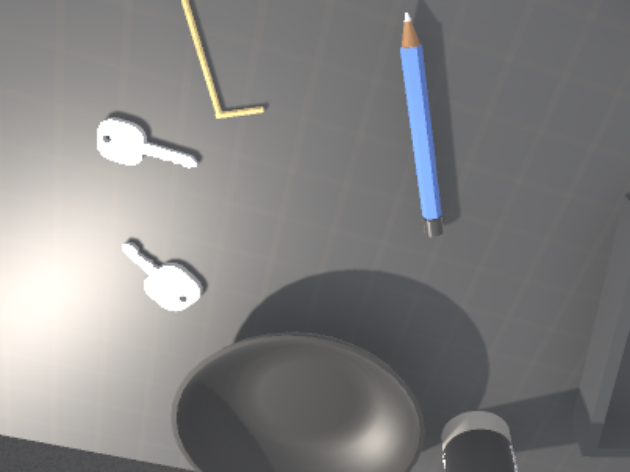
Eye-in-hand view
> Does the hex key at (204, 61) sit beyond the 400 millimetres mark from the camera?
No.
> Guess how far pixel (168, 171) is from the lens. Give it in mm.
Maybe 301 millimetres.
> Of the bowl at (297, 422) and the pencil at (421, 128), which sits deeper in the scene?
That's the bowl.
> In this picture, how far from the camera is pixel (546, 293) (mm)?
I'd say 307 millimetres.
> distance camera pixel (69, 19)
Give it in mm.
Estimated at 270 millimetres.
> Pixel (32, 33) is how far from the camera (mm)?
About 276 millimetres.
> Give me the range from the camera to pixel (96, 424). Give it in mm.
Somewhere near 403 millimetres.
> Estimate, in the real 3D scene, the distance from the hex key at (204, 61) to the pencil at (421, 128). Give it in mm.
About 103 millimetres.
